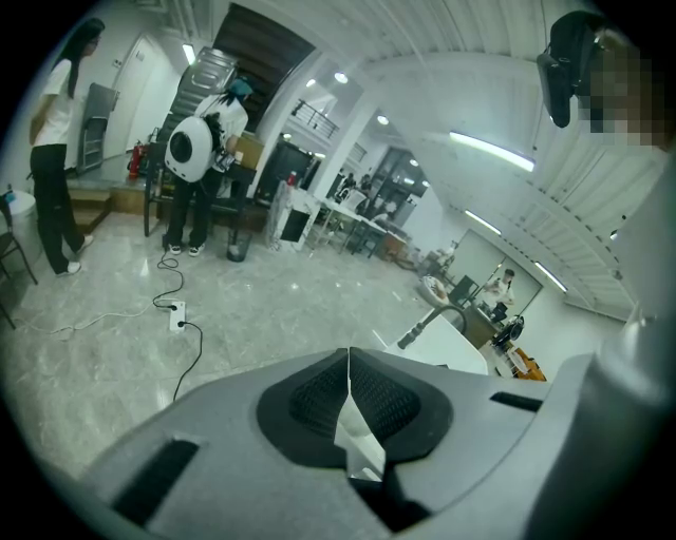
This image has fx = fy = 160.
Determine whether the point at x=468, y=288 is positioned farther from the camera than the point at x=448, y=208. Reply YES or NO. NO
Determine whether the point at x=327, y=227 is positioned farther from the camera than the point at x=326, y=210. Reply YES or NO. YES
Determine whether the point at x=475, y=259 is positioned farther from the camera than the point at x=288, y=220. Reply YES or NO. YES
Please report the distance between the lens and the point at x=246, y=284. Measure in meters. 1.27
